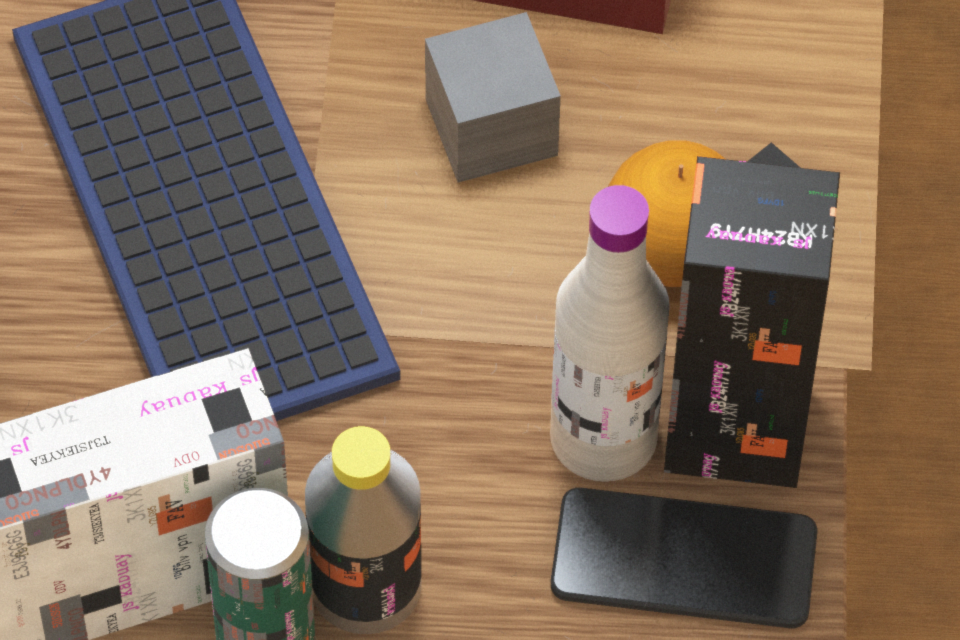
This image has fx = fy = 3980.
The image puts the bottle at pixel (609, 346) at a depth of 7 ft.
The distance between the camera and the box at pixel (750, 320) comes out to 7 ft.
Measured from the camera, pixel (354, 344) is 7 ft away.
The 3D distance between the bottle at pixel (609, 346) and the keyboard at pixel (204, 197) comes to 1 ft.
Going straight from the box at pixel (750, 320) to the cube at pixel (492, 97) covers 1 ft.
